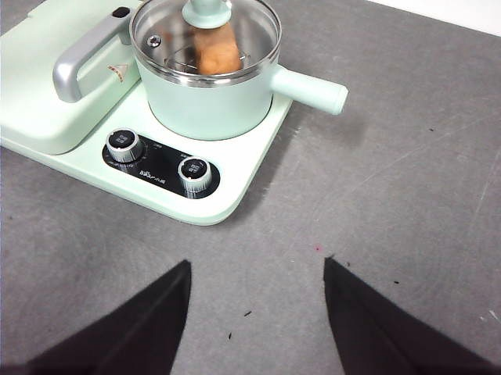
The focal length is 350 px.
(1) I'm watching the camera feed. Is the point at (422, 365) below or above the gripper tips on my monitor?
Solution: In the photo, the point at (422, 365) is below the gripper tips.
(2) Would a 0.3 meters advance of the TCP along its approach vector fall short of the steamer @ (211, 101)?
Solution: No
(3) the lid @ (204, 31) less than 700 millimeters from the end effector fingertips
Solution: Yes
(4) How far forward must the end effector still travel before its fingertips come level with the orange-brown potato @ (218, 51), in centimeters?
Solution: Approximately 28.8 centimeters.
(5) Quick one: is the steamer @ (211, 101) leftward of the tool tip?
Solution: Yes
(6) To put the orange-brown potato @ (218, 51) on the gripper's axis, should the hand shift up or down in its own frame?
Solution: You'd move up.
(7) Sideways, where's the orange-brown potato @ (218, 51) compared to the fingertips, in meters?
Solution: 0.040 meters left, more or less.
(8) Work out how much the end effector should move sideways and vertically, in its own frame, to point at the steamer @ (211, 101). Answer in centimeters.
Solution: Go 4.5 centimeters left and 2.4 centimeters up.
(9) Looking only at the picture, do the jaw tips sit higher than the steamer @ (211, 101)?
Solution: No.
